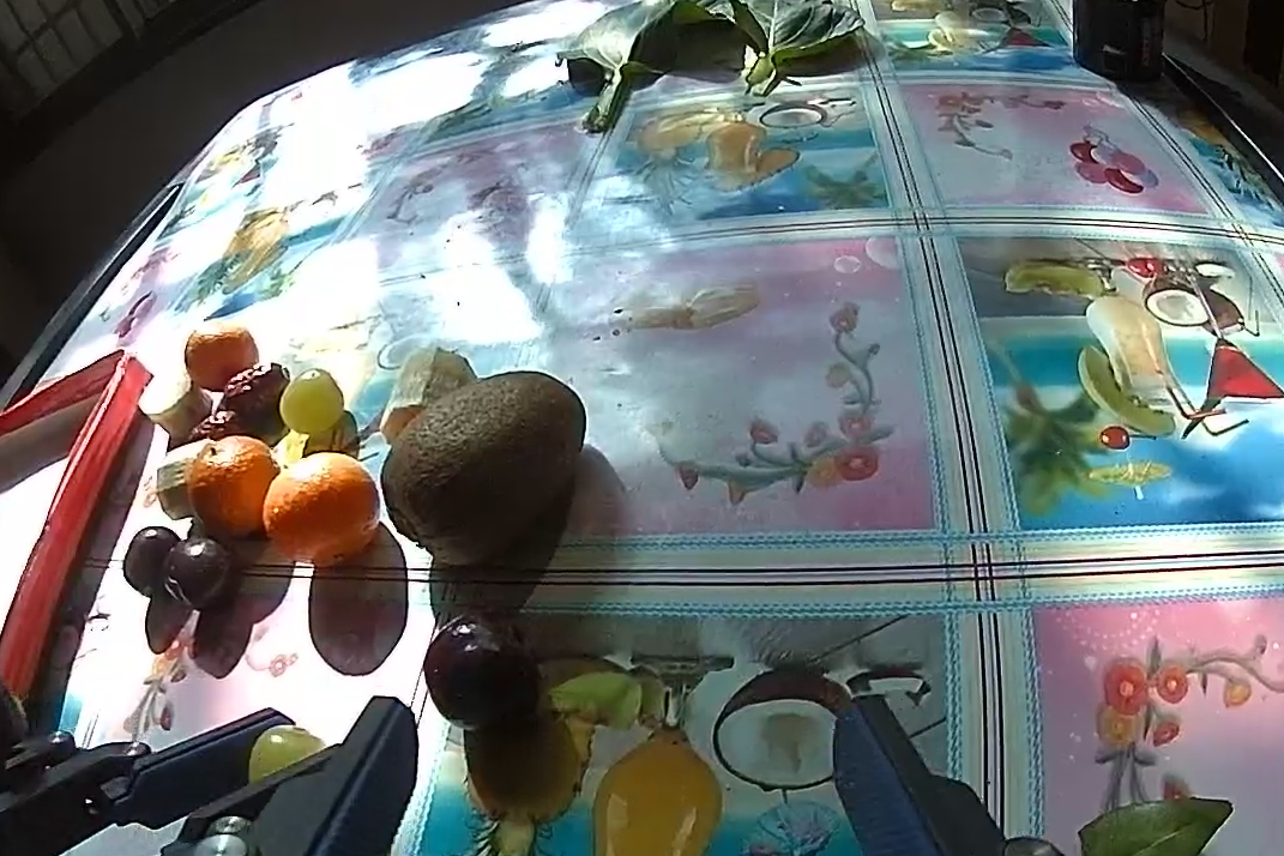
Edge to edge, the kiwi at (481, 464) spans 2 in.
